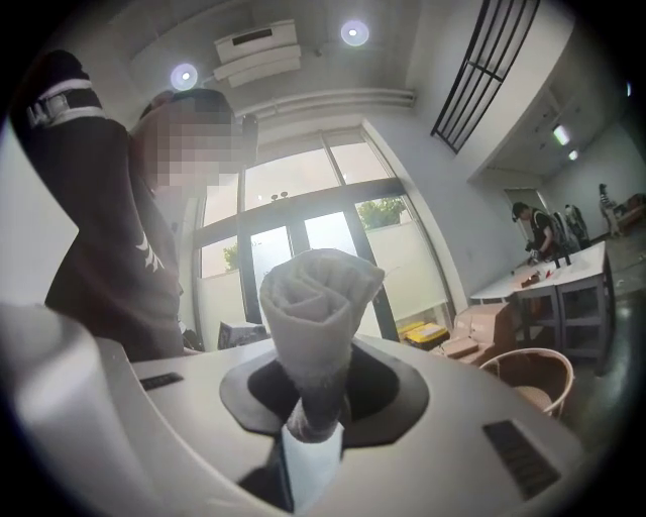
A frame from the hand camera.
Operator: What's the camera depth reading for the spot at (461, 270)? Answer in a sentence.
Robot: The range from the camera to the spot at (461, 270) is 1.55 metres.
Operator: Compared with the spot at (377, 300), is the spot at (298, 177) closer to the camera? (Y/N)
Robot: N
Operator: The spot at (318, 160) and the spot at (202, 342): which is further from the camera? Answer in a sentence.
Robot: Of the two, the spot at (318, 160) and the spot at (202, 342), the farther is the spot at (318, 160).
